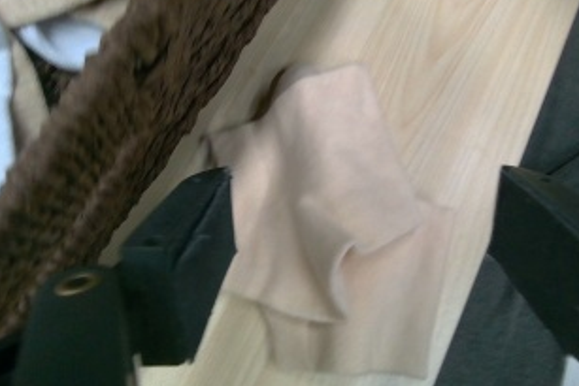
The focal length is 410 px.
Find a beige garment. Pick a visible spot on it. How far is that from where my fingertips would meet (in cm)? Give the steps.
Where the fingertips would meet: pixel (359, 195), depth: about 11.4 cm
Beige garment: pixel (342, 240), depth: about 14.7 cm
Ahead = object depth - fingertip depth = 14.7 - 11.4 = 3.3 cm
Right of the fingertips: about -0.3 cm
Down from the fingertips: about 1.8 cm
Straight-line distance = sqrt(ahead^2 + right^2 + down^2) = sqrt(3.3^2 + (-0.3)^2 + 1.8^2) = 3.8 cm
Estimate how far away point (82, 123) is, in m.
0.075
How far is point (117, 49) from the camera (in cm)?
7.6
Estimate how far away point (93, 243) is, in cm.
13.7
